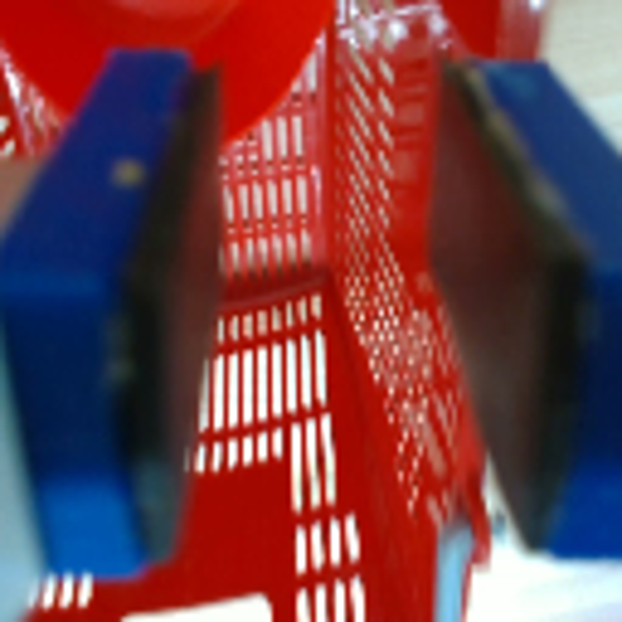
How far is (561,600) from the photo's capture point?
16.45 inches
